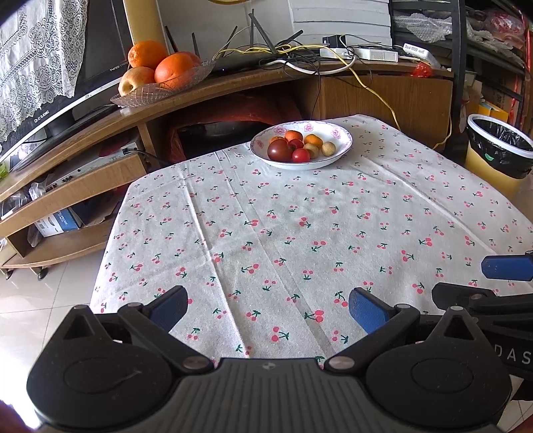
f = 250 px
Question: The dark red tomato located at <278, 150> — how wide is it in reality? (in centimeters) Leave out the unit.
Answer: 4.0

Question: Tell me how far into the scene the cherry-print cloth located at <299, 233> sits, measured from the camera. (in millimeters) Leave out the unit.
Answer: 293

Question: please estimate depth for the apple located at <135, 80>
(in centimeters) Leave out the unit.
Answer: 36.7

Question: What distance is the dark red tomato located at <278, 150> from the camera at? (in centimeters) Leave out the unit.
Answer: 38.3

